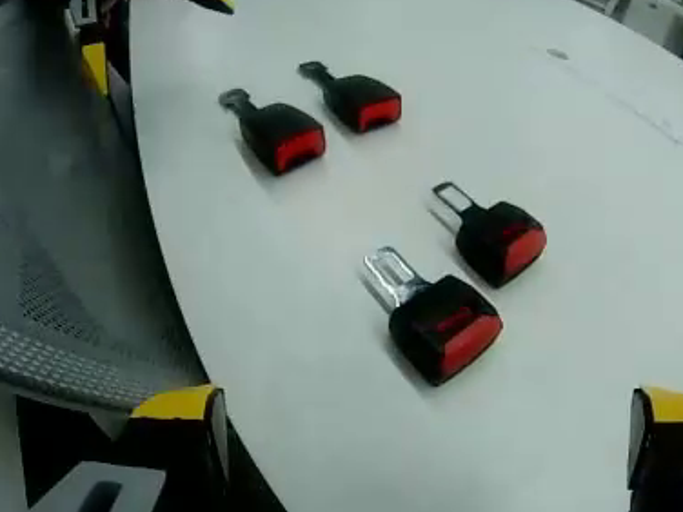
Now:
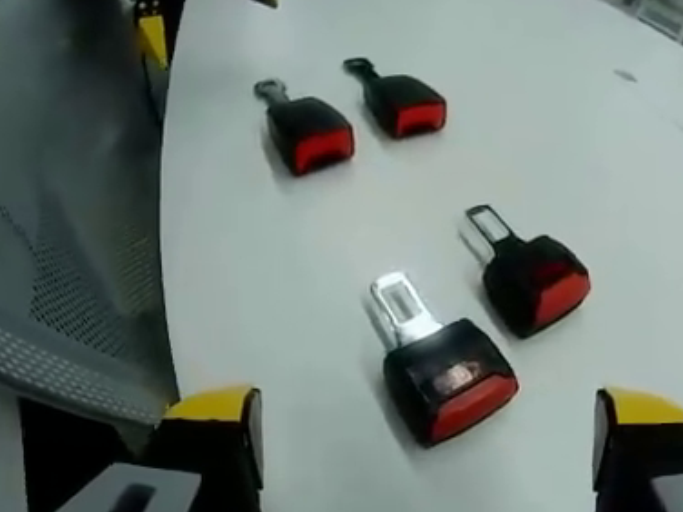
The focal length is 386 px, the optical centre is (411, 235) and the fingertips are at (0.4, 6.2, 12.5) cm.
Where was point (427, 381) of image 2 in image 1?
[431, 329]
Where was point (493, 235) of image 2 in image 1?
[458, 206]
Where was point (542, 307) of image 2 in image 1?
[509, 260]
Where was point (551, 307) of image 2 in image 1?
[516, 259]
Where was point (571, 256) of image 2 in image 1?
[527, 216]
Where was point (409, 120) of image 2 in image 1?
[369, 116]
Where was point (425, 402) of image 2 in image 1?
[433, 346]
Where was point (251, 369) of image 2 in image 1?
[265, 341]
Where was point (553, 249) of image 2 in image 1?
[511, 212]
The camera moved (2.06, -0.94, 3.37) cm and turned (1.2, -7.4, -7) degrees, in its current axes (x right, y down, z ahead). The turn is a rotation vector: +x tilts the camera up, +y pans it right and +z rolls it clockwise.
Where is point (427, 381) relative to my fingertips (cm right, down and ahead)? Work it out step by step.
Same point in image 1: (431, 329)
Lens distortion: too large to triangulate
Depth ~ 15.9 cm
Right of the camera ~ 0.7 cm
Down from the camera ~ 6.3 cm
From the fingertips = (right, down, depth) - fingertips = (0.7, 6.3, 15.9) - (0.4, 6.2, 12.5) = (0.3, 0.1, 3.4) cm
If I closed now, would that point be between the fingertips? no
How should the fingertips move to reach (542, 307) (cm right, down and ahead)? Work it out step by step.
Same point in image 1: (509, 260)
Lens distortion: too large to triangulate
Depth ~ 19.8 cm
Right of the camera ~ 7.1 cm
Down from the camera ~ 3.9 cm
From the fingertips = (right, down, depth) - fingertips = (7.1, 3.9, 19.8) - (0.4, 6.2, 12.5) = (6.7, -2.3, 7.3) cm
If I closed now, would that point be between the fingertips? no
